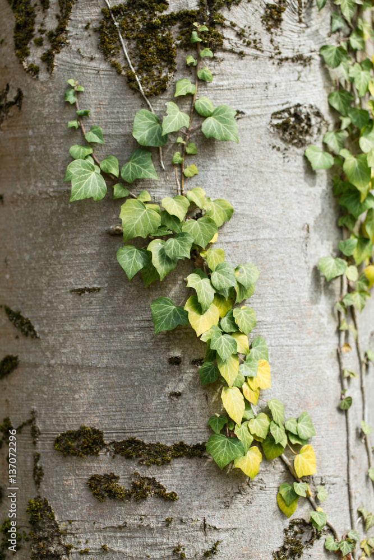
What's the distance to the yellow ivy leaf near 233,403 from the camera position, in cm?

49.2 cm

What's the distance from my viewpoint to the brown vine stem near 191,116, in cm?

51.7 cm

I'd like the distance from the camera to the green ivy leaf near 138,219. [cm]

49.2 cm

I want to know how far the spot at 173,13 is from the camera. [cm]

50.8 cm

Report the point-to-point distance between the dark moss clump near 156,451 and the brown vine stem near 191,116. [cm]

40.2 cm

